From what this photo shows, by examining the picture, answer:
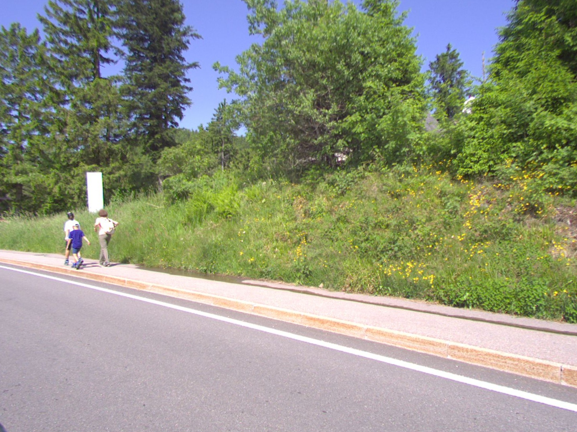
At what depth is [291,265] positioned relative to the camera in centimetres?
950

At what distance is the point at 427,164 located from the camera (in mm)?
10377

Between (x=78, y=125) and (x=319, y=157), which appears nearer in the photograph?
(x=319, y=157)

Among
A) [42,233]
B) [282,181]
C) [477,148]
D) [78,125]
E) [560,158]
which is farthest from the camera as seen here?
[78,125]

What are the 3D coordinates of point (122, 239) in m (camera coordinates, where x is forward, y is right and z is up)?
(14.75, -6.12, -0.83)

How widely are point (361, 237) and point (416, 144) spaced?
4051 millimetres

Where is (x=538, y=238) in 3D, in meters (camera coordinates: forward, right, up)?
(6.77, 4.25, -0.37)

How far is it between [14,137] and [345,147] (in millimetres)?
34852

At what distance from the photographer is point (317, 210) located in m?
10.7

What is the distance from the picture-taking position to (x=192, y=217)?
1310cm

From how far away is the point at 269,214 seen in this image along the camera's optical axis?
39.8 ft

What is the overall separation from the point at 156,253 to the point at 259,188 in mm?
3829

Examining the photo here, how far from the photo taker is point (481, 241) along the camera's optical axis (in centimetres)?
737

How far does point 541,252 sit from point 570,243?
1.79 ft

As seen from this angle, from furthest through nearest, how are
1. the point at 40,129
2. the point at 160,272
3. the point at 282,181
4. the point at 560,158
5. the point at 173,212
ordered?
1. the point at 40,129
2. the point at 173,212
3. the point at 282,181
4. the point at 160,272
5. the point at 560,158

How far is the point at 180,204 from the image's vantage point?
14.7 meters

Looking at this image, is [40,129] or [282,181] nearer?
[282,181]

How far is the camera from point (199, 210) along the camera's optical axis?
13.3m

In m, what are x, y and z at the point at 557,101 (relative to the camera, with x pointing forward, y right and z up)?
(8.49, 5.76, 2.38)

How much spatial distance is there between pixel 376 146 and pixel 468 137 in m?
2.57

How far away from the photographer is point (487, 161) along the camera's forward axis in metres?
8.74

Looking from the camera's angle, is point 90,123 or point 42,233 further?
point 90,123

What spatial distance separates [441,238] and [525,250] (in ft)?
5.00
